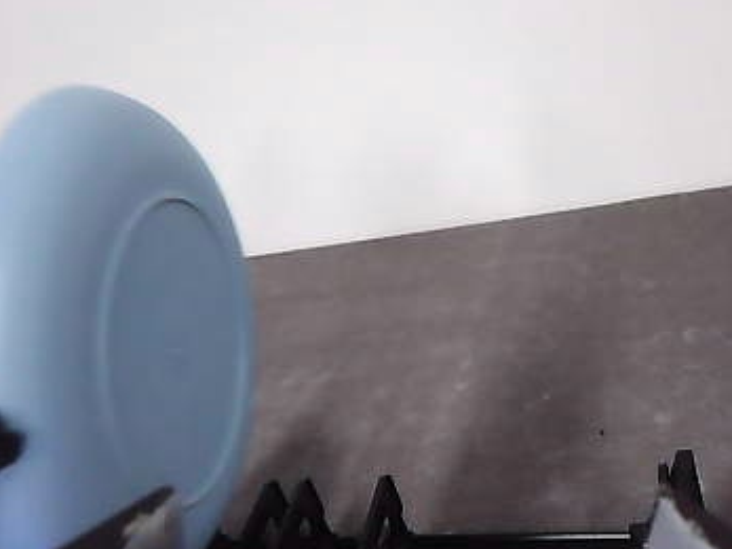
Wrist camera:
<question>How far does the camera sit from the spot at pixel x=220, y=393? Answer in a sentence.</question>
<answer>The spot at pixel x=220, y=393 appears at a camera distance of 46.9cm.</answer>
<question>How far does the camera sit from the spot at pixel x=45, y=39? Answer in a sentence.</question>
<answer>The spot at pixel x=45, y=39 appears at a camera distance of 90.6cm.</answer>
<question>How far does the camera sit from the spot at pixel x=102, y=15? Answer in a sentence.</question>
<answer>The spot at pixel x=102, y=15 appears at a camera distance of 87.9cm.</answer>
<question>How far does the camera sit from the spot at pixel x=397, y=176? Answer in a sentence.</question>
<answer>The spot at pixel x=397, y=176 appears at a camera distance of 89.5cm.</answer>
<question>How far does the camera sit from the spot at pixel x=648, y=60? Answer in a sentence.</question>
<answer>The spot at pixel x=648, y=60 appears at a camera distance of 77.5cm.</answer>
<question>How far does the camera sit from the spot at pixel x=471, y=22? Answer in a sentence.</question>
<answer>The spot at pixel x=471, y=22 appears at a camera distance of 79.5cm.</answer>
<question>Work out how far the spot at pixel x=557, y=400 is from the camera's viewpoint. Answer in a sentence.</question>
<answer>The spot at pixel x=557, y=400 lies at roughly 65.7cm from the camera.</answer>
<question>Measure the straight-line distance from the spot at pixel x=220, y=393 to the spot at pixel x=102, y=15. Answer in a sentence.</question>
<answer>As the crow flies, the spot at pixel x=220, y=393 to the spot at pixel x=102, y=15 is 52.7cm.</answer>
